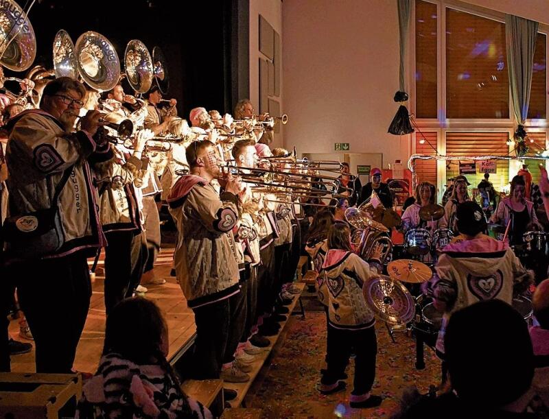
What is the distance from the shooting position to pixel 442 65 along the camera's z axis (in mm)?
14320

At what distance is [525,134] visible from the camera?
1400cm

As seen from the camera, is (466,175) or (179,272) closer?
(179,272)

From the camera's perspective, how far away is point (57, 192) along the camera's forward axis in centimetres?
268

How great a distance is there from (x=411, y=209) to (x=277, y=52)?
704cm

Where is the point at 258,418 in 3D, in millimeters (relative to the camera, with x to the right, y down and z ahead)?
(-91, 1176, 3389)

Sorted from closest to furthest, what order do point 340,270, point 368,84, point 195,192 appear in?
point 195,192 → point 340,270 → point 368,84

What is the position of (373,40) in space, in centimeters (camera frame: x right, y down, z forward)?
(230, -393, 1398)

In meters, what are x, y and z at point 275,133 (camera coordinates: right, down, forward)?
(0.02, -1.64, 13.00)

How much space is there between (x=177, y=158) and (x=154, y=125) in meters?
0.36

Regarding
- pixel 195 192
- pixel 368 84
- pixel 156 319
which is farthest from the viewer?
pixel 368 84

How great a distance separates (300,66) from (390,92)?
218cm

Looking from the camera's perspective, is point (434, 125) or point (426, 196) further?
point (434, 125)

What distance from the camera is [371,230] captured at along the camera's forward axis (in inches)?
185

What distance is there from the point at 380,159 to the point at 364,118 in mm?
1021

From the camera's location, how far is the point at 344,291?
435 cm

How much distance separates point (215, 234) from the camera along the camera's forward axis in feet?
11.7

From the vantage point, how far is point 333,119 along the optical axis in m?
14.0

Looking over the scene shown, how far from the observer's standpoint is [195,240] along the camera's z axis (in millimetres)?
3535

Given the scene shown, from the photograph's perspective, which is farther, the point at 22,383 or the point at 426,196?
the point at 426,196

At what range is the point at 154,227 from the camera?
5.15 meters

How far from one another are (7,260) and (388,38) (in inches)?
500

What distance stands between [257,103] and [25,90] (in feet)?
20.3
